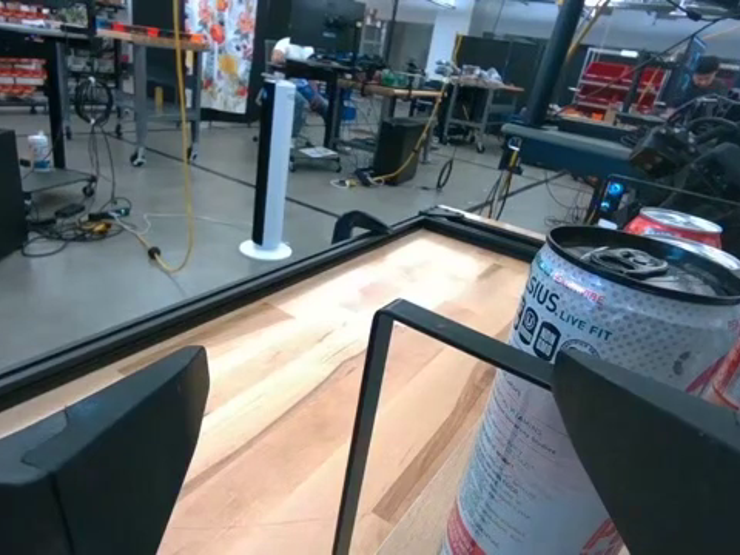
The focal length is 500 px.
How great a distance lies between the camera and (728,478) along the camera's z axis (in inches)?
2.68

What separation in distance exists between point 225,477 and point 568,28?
119.7 cm

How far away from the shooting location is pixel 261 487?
0.298 m

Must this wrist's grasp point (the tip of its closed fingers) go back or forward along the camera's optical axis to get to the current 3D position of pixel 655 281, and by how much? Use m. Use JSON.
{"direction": "forward", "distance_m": 0.036}

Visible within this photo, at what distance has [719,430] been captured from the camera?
7.1 centimetres

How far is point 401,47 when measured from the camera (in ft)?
15.442

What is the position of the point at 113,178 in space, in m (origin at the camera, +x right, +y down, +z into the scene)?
(-1.690, -0.655, 3.169)

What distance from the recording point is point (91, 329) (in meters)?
1.710

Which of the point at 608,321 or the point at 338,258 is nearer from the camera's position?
the point at 608,321

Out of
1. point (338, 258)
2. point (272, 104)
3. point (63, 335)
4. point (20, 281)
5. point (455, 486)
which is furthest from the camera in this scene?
point (272, 104)

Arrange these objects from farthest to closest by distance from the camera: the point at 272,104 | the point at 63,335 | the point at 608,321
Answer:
the point at 272,104 → the point at 63,335 → the point at 608,321

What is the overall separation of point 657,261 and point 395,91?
182.50 inches

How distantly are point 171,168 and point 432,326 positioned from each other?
391.6 cm

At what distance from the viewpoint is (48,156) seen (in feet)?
9.119

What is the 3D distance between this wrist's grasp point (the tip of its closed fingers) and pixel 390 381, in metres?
0.320

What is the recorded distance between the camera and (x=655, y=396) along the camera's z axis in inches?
3.28

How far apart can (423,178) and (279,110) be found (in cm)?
227.5

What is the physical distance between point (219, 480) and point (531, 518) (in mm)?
201

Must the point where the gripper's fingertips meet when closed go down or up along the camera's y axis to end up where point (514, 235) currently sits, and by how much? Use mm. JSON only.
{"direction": "up", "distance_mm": 89}

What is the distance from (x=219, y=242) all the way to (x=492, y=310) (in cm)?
219.9

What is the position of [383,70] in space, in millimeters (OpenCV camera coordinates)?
(110, -1875, 4534)

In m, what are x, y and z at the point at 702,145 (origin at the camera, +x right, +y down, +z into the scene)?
(0.336, -0.134, 0.527)

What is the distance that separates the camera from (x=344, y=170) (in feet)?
13.678

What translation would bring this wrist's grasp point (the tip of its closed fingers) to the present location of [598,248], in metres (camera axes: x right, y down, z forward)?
(0.068, -0.029, 0.050)

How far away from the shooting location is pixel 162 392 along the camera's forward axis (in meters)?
0.080

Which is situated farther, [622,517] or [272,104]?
[272,104]
